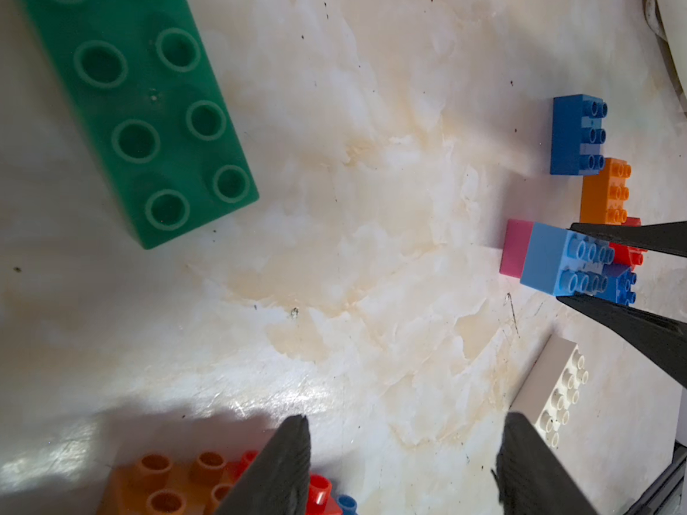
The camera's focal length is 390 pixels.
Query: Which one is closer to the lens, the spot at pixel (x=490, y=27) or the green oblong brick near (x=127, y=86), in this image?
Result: green oblong brick near (x=127, y=86)
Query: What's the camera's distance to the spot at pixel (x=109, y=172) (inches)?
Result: 3.7
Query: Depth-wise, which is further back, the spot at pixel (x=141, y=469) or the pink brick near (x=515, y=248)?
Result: pink brick near (x=515, y=248)
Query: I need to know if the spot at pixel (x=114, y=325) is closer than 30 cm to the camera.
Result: Yep
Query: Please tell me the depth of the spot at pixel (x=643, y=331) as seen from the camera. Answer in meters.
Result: 0.169
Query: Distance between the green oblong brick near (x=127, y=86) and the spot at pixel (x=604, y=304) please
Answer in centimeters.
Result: 21.1
